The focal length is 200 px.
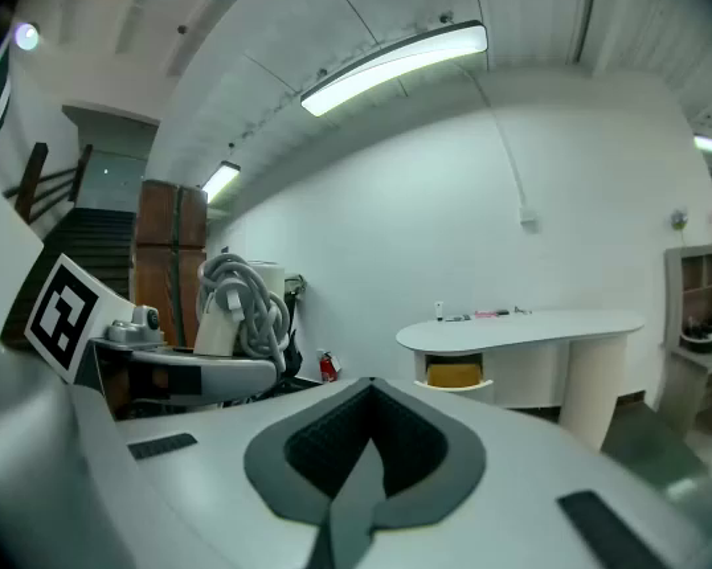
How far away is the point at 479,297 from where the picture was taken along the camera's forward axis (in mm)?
1072

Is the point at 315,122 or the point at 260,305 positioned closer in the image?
the point at 260,305

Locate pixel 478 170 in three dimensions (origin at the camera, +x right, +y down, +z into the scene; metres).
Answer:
(0.754, -0.722, 1.020)

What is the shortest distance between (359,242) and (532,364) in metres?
1.447

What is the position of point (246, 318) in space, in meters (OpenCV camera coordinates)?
(-0.086, 0.026, 0.148)

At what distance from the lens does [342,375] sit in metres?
1.691

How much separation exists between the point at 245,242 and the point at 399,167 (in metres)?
2.151

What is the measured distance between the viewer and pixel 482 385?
18.56 inches

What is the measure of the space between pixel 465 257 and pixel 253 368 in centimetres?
124.7

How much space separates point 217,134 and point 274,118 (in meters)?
0.578

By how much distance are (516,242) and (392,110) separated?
1.389m

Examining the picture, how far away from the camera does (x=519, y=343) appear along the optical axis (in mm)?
563

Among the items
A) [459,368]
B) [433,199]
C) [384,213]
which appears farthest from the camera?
[384,213]

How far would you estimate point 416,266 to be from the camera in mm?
1286

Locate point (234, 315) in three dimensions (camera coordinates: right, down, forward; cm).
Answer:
(-9.0, 2.3, 13.7)

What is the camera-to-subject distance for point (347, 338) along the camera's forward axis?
5.344ft

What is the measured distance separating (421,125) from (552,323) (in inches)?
59.45

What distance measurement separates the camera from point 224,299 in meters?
0.145

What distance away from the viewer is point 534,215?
0.849 m

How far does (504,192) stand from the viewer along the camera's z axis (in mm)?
950

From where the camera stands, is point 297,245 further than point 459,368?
Yes

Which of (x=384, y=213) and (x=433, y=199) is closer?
(x=433, y=199)

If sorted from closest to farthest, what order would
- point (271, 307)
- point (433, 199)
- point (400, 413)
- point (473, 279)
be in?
point (400, 413)
point (271, 307)
point (473, 279)
point (433, 199)
